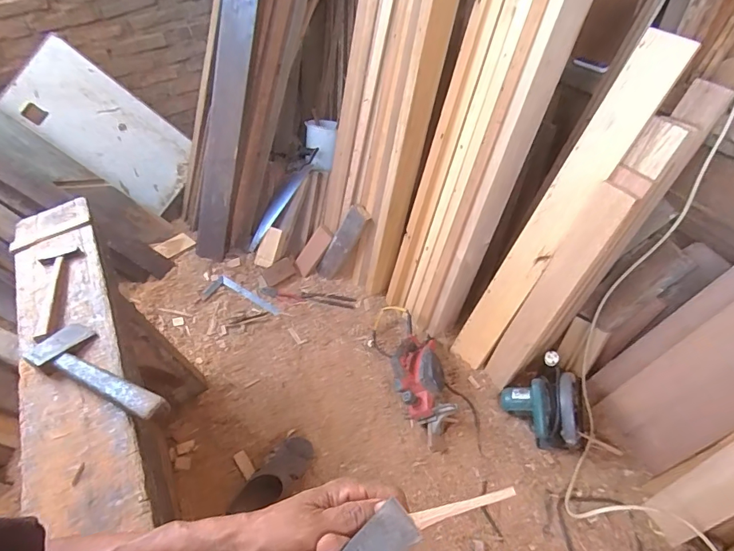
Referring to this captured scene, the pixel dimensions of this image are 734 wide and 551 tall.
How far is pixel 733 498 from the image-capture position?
91.1 centimetres

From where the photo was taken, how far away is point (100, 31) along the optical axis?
1319 millimetres

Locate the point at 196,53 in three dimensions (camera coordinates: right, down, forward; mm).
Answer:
(-640, -834, 1598)

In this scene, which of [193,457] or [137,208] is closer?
[193,457]

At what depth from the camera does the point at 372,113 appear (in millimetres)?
1349

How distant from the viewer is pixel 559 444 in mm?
1192

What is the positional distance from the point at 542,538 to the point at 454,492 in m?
0.232

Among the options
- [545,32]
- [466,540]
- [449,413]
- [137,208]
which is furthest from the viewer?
[137,208]

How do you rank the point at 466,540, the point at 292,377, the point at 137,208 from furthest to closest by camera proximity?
1. the point at 137,208
2. the point at 292,377
3. the point at 466,540

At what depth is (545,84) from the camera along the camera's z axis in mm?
1018

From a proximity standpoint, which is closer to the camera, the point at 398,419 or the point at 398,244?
the point at 398,419

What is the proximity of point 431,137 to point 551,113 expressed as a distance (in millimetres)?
399

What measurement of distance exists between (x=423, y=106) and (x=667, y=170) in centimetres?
65.0

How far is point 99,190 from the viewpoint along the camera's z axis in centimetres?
146.0

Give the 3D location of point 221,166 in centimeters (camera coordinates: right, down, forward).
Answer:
(-54.0, -40.6, 158.0)

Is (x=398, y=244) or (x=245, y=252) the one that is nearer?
(x=398, y=244)

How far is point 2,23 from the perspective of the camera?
3.912 ft

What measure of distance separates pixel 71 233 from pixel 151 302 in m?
0.560

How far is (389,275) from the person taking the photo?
62.08 inches

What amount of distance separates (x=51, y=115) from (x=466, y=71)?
4.451ft

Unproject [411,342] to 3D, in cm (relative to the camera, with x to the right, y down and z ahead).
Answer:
(14.0, 21.2, 133.7)

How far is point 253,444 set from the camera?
4.229 feet

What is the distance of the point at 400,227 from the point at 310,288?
435 mm
